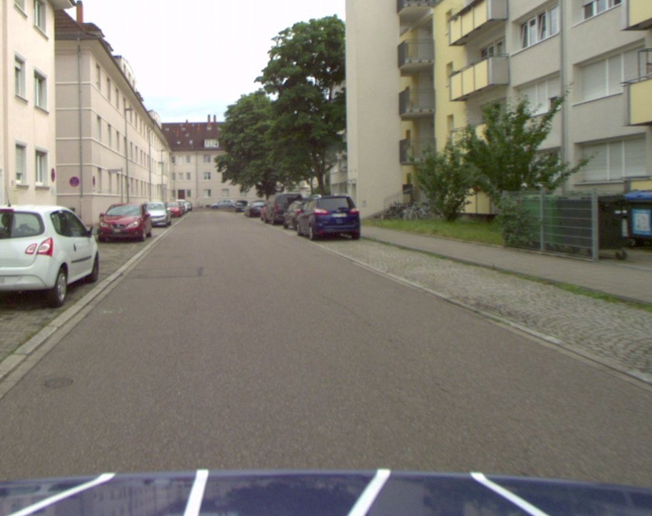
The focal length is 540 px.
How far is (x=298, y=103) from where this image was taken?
42867 millimetres

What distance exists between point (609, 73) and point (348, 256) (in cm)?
1127

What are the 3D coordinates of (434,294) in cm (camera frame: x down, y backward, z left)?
(57, -981, -167)

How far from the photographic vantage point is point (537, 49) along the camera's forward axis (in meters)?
22.5

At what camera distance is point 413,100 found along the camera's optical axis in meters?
34.4

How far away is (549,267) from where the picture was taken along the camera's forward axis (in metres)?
12.5

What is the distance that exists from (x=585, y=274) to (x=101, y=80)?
88.7 feet

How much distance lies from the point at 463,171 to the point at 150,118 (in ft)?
126

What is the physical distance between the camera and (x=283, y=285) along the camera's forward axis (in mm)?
10188

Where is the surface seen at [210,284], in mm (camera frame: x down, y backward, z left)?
(503, -9982, 2246)

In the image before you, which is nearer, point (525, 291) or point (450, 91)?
point (525, 291)

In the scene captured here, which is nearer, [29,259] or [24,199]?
[29,259]

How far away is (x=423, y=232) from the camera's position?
21.4 meters

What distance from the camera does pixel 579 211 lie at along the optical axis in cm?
1292

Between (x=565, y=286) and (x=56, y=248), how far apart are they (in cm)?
826

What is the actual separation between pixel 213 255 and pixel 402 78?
83.6ft

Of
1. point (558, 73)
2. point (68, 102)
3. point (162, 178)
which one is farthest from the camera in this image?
point (162, 178)

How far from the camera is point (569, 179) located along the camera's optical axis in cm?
2138

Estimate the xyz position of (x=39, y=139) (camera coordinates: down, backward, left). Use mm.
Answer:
(-4467, -18391, 11003)

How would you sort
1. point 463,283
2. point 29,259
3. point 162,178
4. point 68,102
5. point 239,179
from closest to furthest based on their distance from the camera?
point 29,259
point 463,283
point 68,102
point 162,178
point 239,179

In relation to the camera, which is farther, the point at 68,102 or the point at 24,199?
the point at 68,102

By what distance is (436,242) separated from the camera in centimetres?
1804

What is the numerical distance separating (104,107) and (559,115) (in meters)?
23.3
